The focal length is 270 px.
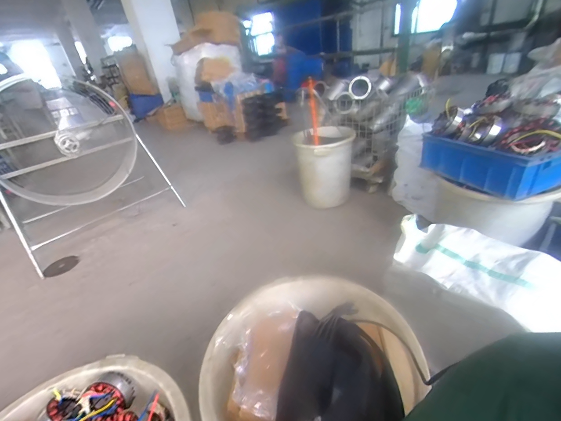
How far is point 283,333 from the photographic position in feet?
1.908

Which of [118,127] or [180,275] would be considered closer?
[180,275]

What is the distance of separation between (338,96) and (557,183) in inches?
47.25

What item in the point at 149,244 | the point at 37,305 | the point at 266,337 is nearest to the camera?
the point at 266,337

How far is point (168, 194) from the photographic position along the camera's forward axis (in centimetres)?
216.7

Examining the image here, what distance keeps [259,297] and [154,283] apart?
3.717ft

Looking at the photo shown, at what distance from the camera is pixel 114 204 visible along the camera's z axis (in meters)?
2.397

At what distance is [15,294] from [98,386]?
1736 mm

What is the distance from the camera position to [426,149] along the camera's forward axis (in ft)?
3.381

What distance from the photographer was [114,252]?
5.661ft

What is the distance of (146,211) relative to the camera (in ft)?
6.949

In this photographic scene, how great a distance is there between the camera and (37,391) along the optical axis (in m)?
0.531

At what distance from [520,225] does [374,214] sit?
2.448 feet

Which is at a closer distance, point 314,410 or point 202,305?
point 314,410

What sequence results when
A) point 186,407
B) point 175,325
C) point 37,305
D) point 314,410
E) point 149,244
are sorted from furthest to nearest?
1. point 149,244
2. point 37,305
3. point 175,325
4. point 186,407
5. point 314,410

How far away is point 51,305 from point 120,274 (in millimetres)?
328

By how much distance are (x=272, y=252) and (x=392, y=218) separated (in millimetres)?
760

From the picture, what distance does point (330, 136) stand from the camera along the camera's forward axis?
1.763 m

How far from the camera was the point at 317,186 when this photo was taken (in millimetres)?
1678

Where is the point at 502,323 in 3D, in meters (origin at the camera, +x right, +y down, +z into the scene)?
(0.463, 0.235, 0.570)

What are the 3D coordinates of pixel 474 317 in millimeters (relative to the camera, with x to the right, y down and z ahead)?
(433, 239, 611)

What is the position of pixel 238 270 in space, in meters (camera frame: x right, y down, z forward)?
(-0.239, 0.346, 1.570)

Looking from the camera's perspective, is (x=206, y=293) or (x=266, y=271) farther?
(x=266, y=271)
